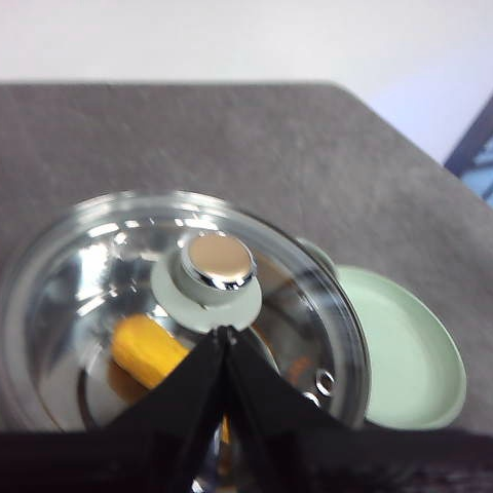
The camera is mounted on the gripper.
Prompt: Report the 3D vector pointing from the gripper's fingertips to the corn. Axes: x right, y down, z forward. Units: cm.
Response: -4.8, 4.1, 17.3

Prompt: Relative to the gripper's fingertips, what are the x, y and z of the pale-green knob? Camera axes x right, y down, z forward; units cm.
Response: -0.5, -1.4, 13.4

